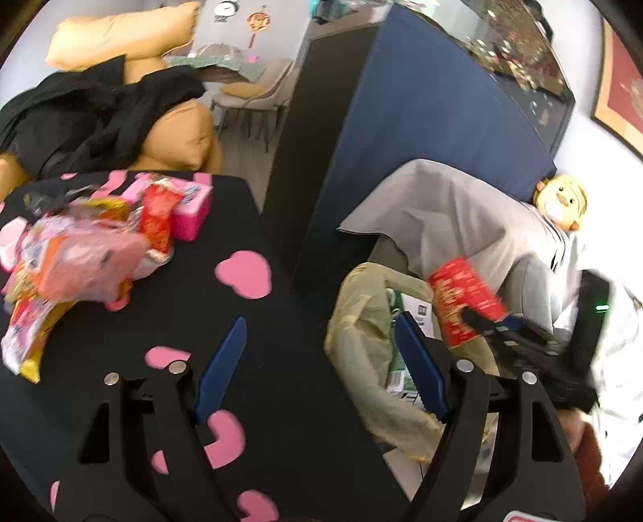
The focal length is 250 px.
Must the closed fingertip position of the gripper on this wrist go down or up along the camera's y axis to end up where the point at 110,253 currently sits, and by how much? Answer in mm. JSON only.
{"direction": "up", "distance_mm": 37}

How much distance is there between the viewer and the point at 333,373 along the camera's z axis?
221 mm

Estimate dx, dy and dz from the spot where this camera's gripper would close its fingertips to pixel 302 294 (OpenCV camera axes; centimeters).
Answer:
(-4.4, 6.6, 52.4)

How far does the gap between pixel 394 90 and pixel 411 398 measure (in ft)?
1.507

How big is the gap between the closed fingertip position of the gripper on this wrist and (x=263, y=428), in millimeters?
114

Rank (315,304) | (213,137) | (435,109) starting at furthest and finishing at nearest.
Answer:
(315,304), (213,137), (435,109)

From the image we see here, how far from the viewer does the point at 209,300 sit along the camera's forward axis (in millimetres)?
232

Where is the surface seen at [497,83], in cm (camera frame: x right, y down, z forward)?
(41.8, -40.7, 35.2)

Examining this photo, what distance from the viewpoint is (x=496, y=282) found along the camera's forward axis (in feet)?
1.047

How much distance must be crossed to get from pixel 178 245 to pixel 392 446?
33.1 cm

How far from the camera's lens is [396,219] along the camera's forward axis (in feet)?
1.604

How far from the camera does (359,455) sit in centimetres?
16.0

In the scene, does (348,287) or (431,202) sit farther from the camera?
(431,202)

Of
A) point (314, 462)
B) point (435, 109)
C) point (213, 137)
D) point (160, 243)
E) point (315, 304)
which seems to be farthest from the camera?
point (315, 304)

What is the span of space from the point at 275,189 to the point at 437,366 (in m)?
0.795

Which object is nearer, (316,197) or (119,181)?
(119,181)

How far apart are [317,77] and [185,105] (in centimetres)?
32.3

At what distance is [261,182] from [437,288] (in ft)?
5.434

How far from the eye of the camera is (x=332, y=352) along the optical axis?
0.245m

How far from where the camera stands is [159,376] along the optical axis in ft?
0.205

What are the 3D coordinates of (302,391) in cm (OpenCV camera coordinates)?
(-1.5, 12.0, 19.5)

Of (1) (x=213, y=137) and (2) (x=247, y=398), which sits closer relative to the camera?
(2) (x=247, y=398)

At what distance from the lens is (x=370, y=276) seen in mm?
322

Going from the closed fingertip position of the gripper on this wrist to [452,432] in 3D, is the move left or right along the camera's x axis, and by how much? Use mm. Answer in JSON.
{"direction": "right", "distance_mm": 36}

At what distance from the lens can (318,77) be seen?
48.9cm

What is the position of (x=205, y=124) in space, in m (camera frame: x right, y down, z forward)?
(-0.233, -0.270, 0.415)

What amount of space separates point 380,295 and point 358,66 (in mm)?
372
